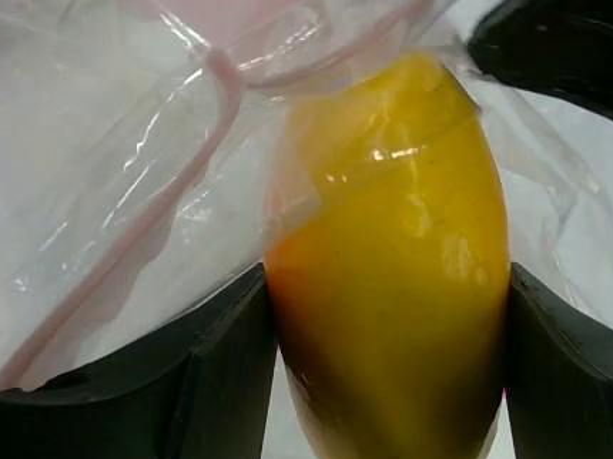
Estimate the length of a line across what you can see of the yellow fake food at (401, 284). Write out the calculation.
True size ≈ 5.2 cm
Endpoints: (276, 308), (507, 265)
Size in pixels = √((507 − 276)² + (308 − 265)²) = 235 px
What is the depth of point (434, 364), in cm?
11.5
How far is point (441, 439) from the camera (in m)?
0.120
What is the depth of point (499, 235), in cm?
12.3
